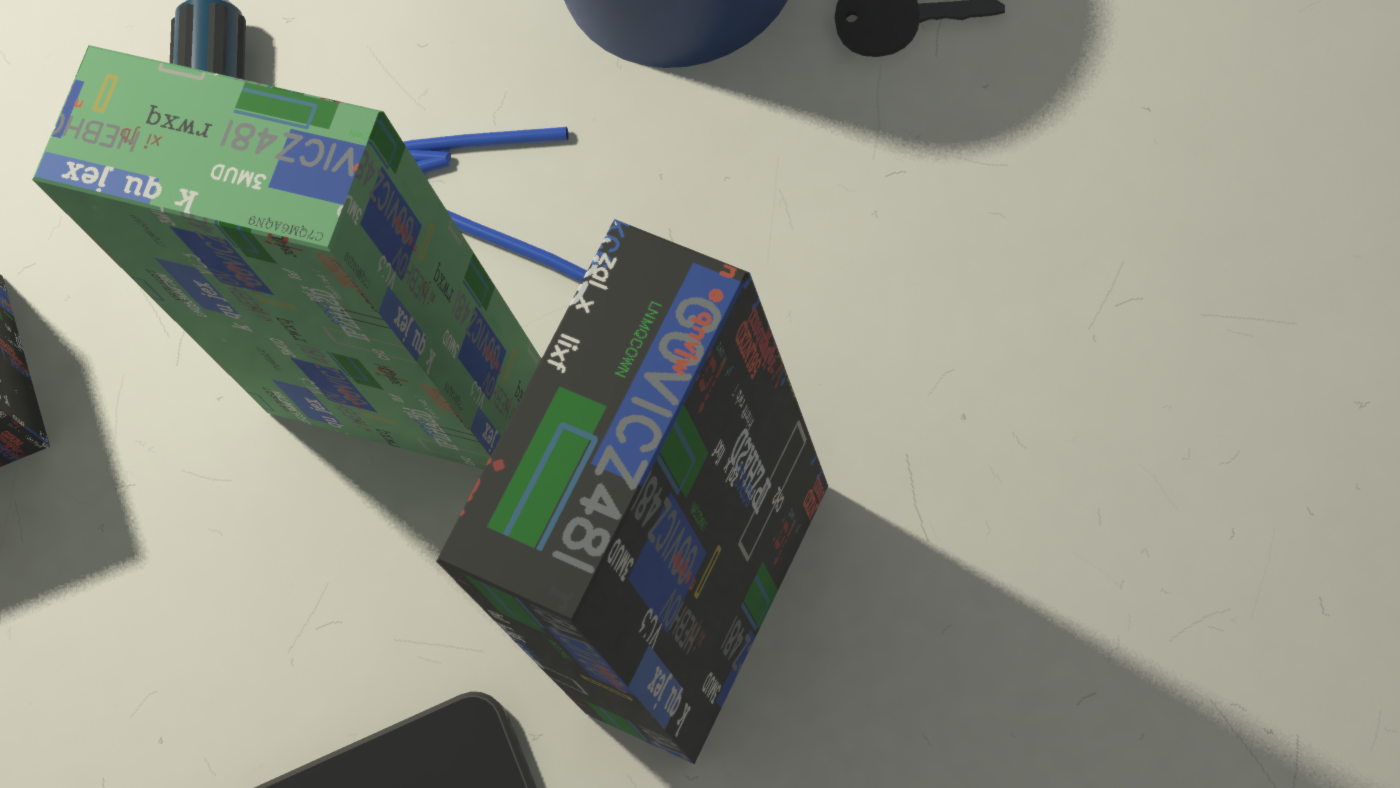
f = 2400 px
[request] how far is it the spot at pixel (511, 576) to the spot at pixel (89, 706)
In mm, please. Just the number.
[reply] 243
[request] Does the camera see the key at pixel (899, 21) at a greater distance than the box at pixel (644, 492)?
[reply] Yes.
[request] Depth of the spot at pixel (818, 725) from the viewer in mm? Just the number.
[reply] 694
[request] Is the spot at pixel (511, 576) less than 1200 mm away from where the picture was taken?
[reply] Yes.
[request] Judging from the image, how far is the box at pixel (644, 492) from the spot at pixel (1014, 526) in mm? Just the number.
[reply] 188
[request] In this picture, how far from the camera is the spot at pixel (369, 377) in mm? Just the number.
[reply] 672
